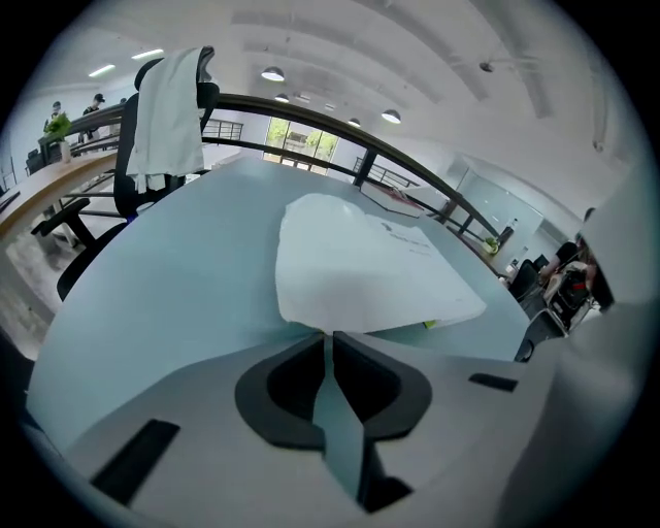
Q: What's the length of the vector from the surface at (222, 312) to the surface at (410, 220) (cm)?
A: 67.4 cm.
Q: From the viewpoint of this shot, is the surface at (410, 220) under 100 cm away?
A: Yes.
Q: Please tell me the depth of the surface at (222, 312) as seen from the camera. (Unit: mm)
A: 110 mm.
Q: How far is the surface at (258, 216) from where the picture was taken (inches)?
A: 9.1 in.
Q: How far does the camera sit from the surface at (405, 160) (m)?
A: 0.799 m.
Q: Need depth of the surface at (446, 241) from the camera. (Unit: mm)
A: 566 mm.
